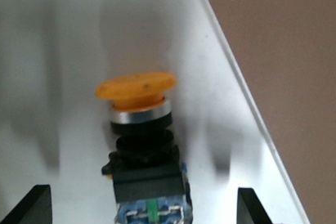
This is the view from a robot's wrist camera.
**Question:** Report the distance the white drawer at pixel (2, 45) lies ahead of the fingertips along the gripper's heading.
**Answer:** around 2.1 cm

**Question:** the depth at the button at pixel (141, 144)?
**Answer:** around 14.9 cm

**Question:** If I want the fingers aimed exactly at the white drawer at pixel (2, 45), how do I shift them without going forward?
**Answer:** left 8.1 cm / up 7.7 cm

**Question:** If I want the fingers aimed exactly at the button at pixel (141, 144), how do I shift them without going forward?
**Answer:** left 0.2 cm / up 3.1 cm

